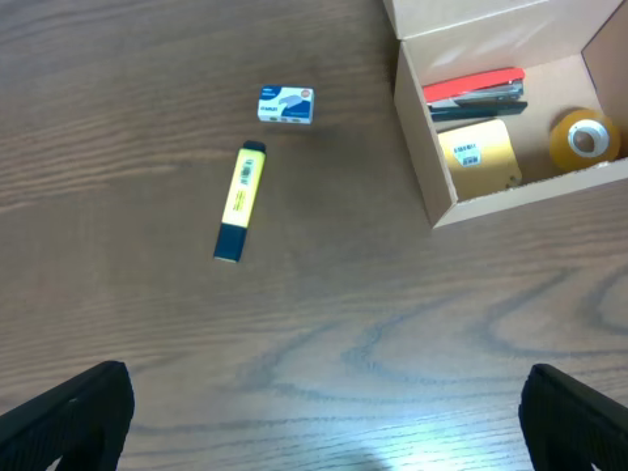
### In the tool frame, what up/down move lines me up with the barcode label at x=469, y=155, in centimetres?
3.2 cm down

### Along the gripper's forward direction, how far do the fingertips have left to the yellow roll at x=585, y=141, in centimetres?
30.5 cm

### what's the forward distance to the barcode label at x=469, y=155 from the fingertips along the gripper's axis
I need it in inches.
12.1 in

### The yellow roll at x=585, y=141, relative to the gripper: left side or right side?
Right

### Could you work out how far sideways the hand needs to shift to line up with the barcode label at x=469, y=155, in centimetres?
13.3 cm to the right

